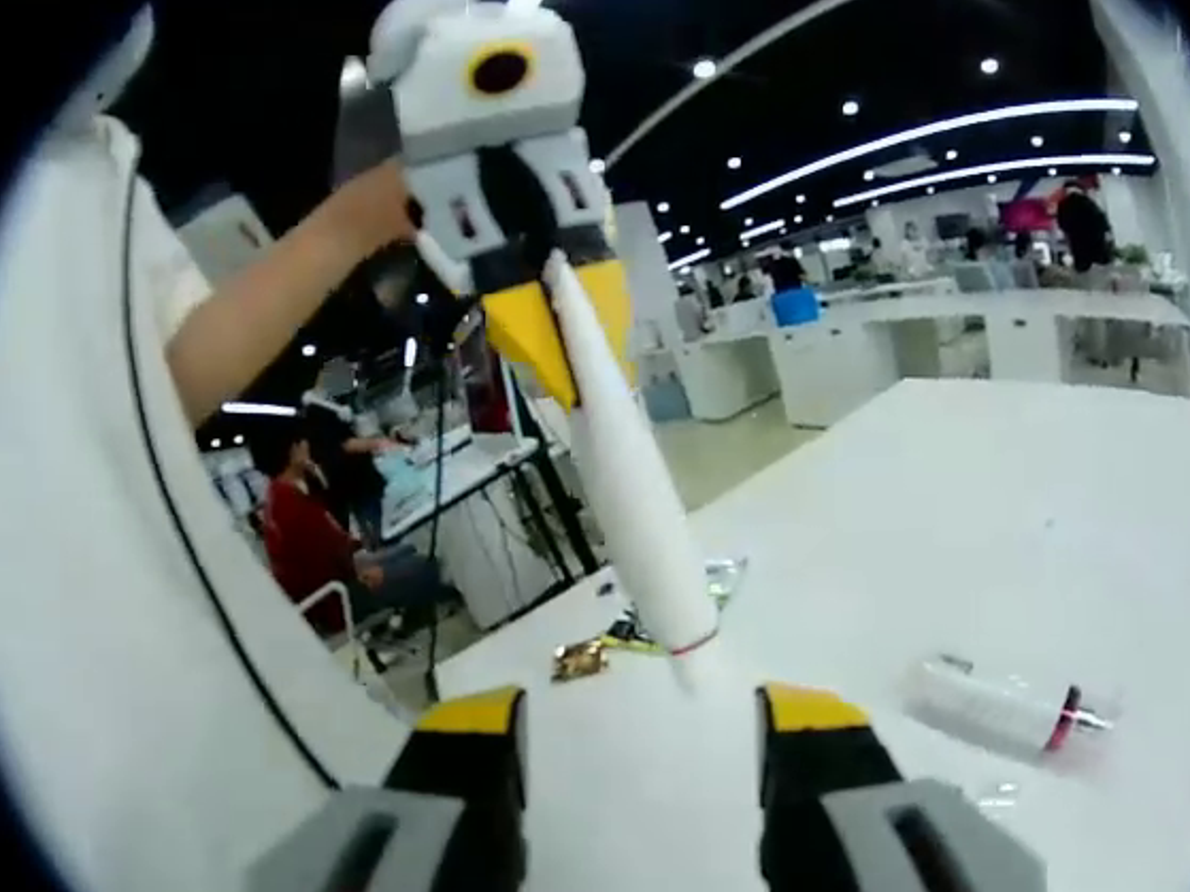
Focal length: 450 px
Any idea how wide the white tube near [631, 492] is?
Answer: 2.9cm
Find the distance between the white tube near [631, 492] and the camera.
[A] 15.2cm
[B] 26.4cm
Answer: [A]
